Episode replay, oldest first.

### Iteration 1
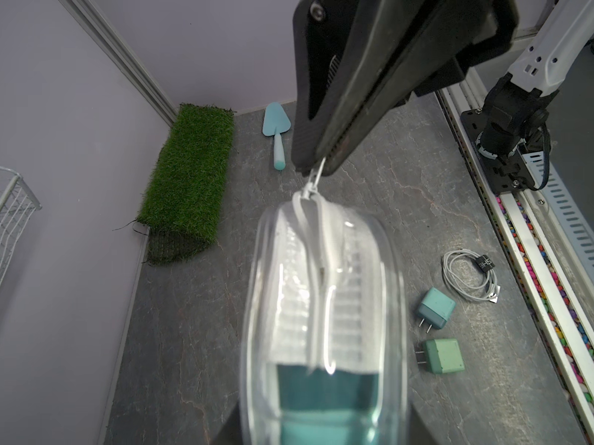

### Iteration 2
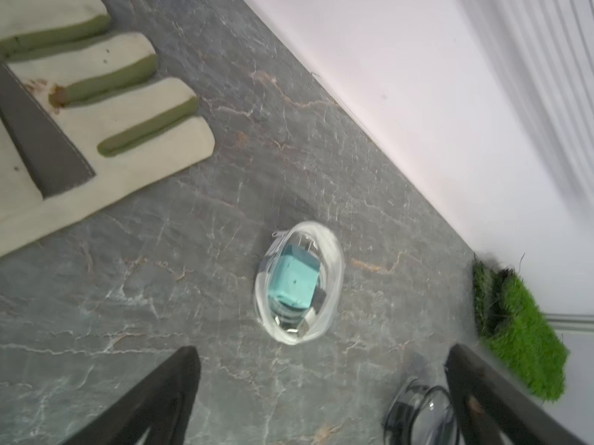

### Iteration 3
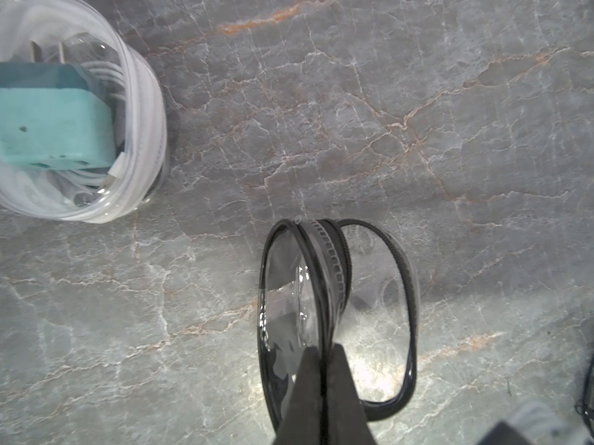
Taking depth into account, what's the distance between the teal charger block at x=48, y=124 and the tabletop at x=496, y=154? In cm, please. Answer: 27.7
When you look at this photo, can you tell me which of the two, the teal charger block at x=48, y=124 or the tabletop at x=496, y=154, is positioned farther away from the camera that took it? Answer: tabletop
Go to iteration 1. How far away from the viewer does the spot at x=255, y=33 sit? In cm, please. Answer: 56.9
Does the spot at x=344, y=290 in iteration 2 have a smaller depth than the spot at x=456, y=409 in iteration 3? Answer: No
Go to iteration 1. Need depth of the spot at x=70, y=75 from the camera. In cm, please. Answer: 51.2
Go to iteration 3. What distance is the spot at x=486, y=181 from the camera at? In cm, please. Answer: 17.9
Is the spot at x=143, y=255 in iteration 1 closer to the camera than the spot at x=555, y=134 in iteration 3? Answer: No
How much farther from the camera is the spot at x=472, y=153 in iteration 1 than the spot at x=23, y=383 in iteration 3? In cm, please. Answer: 31.1
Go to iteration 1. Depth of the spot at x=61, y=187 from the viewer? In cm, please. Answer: 46.7
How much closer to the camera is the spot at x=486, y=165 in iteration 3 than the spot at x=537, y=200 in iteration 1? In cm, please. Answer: 23.8
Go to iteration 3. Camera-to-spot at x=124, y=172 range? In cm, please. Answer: 13.2
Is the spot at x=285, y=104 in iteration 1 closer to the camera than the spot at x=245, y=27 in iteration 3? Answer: No
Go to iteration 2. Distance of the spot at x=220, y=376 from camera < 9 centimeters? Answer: No
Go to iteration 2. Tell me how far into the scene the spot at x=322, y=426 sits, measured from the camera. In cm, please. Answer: 24.4
